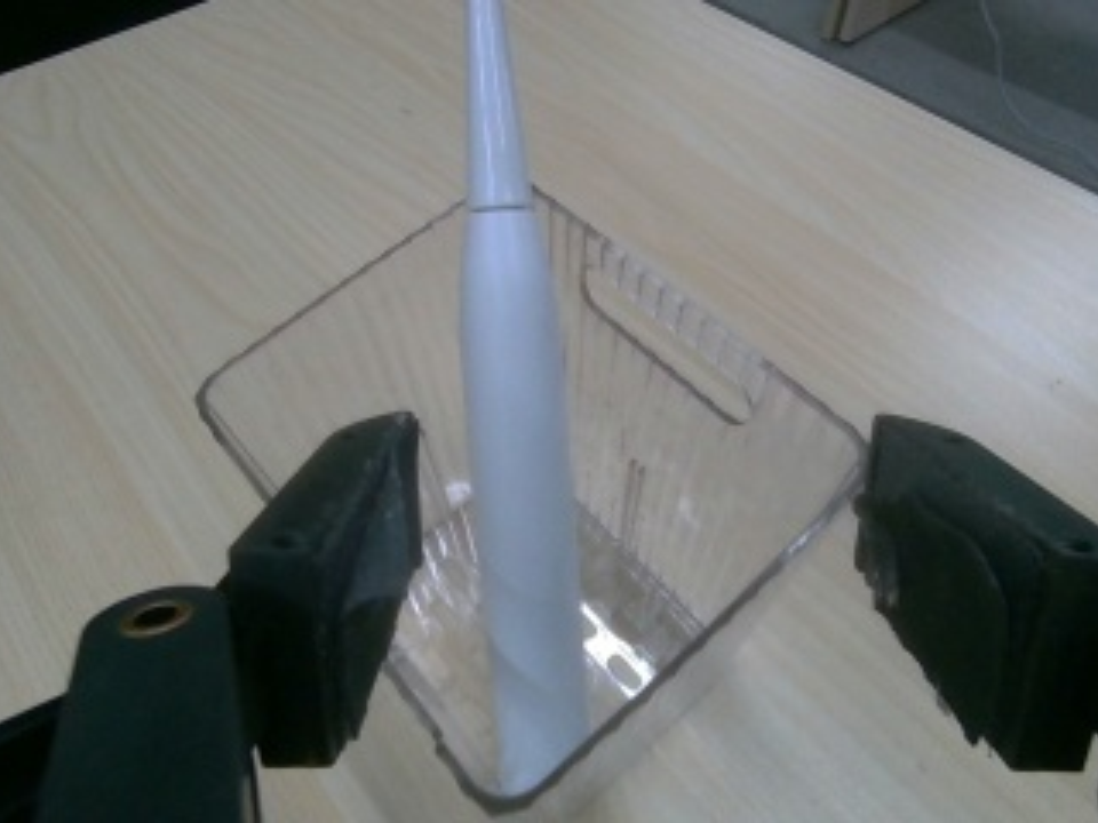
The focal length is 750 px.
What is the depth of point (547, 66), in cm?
41.8
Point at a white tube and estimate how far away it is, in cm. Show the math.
Position in the image: (509, 303)
Opposite edges: (468, 399), (563, 392)
Size in the image = sqrt((563 - 468)**2 + (399 - 392)**2) = 95 px
Physical size ~ 2.2 cm
Distance = focal length * physical size / size in the image = 750 * 2.2 / 95 = 17.4 cm
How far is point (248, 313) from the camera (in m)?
0.31
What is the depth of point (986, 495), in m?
0.08
